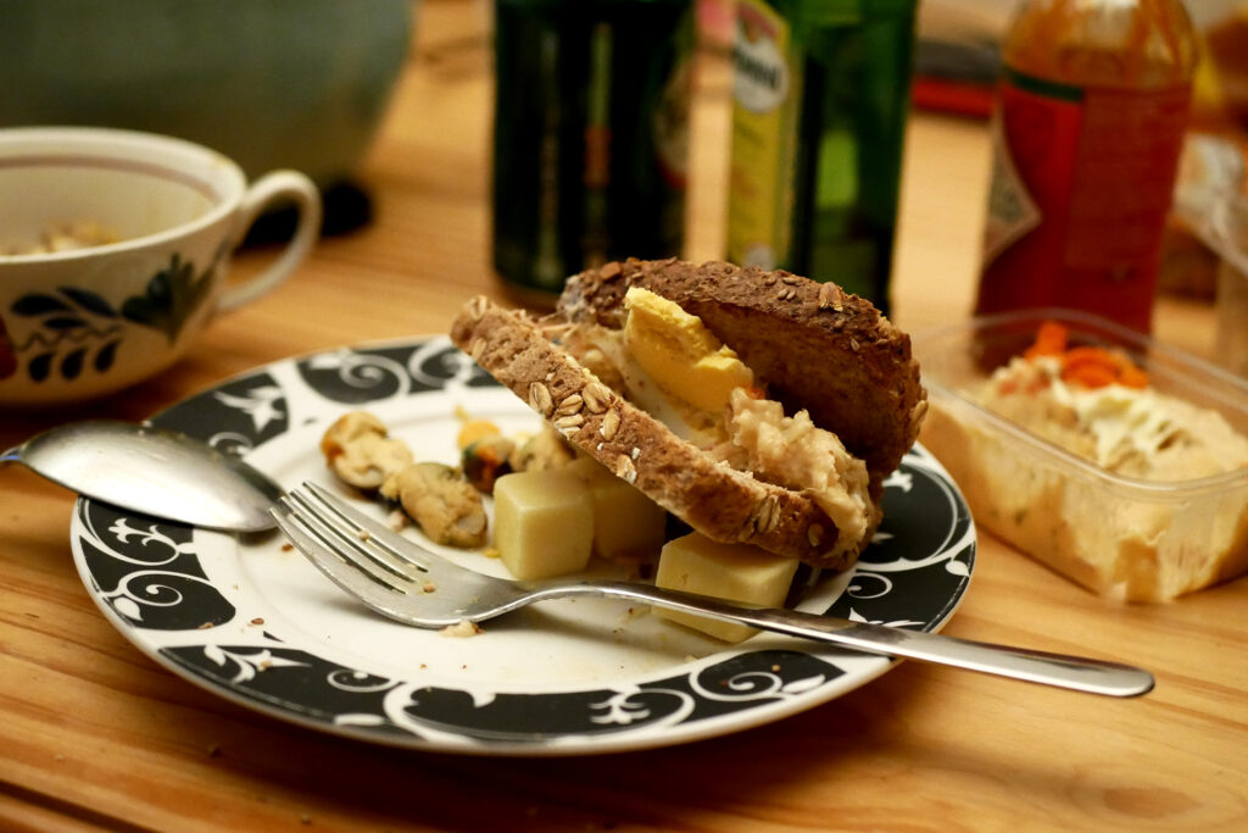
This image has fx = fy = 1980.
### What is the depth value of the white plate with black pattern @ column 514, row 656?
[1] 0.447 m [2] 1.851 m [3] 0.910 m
[1] 0.447 m

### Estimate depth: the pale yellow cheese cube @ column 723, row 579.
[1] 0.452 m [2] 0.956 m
[1] 0.452 m

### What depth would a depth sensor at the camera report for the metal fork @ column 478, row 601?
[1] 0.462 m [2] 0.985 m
[1] 0.462 m

